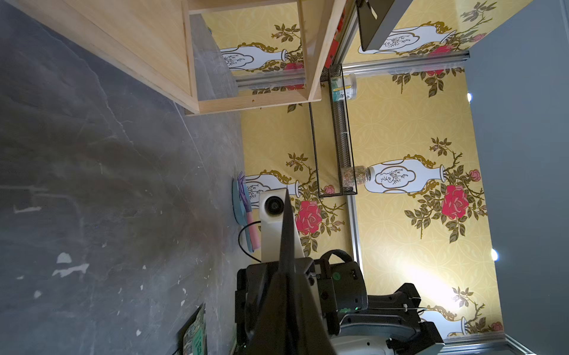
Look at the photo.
| depth reading for the point at (466, 182) | 80 centimetres. |
| depth reading for the point at (358, 215) | 80 centimetres. |
| depth reading for the point at (331, 198) | 80 centimetres. |
| depth reading for the point at (126, 134) | 20 centimetres. |
| depth reading for the point at (263, 309) | 7 centimetres. |
